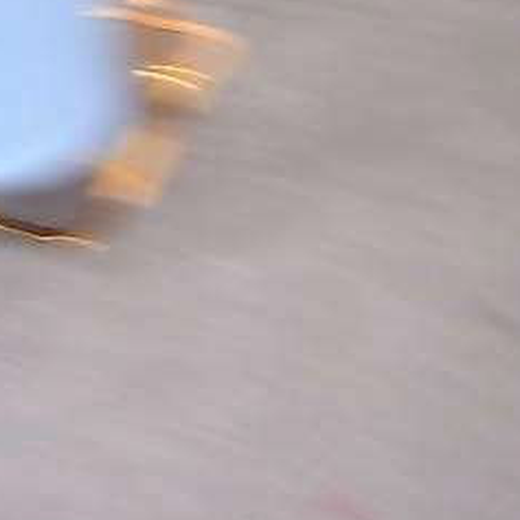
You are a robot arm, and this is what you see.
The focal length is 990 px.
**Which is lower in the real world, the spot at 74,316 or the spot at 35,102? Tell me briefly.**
It's the spot at 74,316.

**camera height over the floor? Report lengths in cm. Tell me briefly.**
The camera is at 21.3 centimeters.

